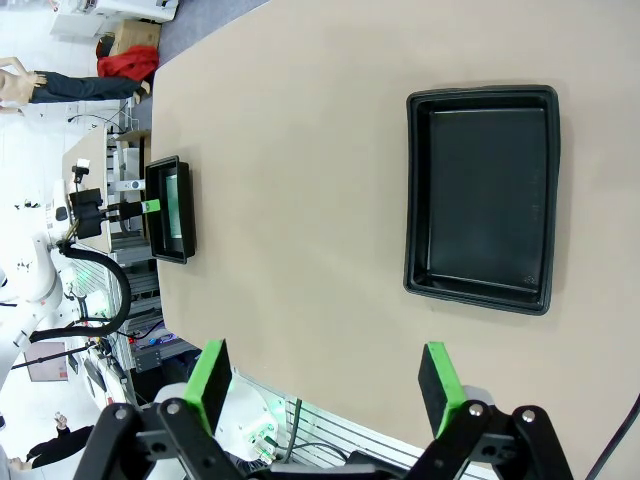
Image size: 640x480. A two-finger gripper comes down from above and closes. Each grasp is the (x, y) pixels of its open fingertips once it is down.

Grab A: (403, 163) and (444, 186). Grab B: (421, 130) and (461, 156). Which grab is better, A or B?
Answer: A

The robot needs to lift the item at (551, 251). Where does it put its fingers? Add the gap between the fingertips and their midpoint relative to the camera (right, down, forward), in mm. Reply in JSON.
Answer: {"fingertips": [[532, 199], [569, 202]], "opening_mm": 34, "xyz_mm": [198, -42, 261]}

